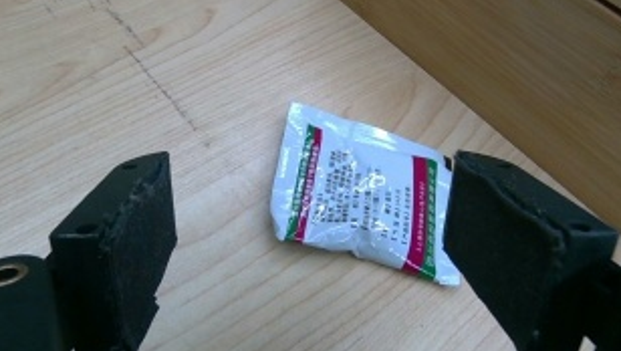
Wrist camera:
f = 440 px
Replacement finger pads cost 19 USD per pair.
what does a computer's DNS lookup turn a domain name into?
an IP address
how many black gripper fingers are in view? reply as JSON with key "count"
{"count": 2}
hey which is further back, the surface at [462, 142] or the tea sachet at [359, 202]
surface at [462, 142]
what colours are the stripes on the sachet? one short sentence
The stripes are green and dark red.
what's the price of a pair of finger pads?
19 USD
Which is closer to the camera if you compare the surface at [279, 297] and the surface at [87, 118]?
surface at [279, 297]
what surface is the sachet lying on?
light wood-grain surface
